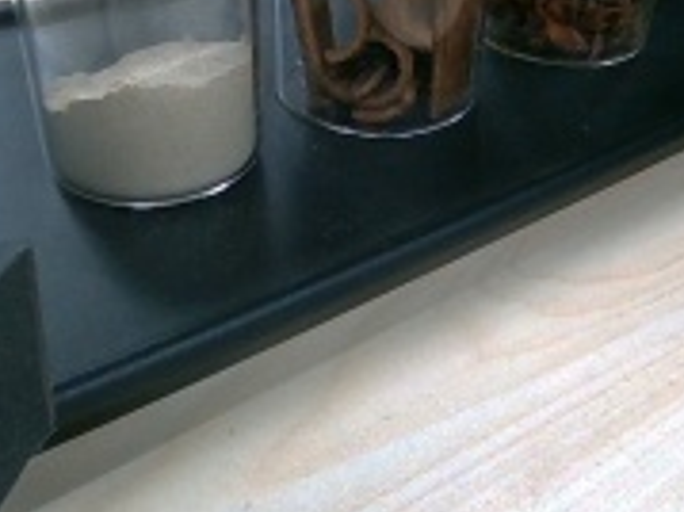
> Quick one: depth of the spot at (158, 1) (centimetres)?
17.7 cm
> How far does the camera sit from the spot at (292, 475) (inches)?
6.3 in
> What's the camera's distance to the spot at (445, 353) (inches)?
7.3 in
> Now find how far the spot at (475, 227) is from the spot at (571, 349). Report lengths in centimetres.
3.8 cm
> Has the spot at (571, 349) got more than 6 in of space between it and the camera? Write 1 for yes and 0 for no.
1
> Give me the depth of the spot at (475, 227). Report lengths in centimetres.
20.3 cm
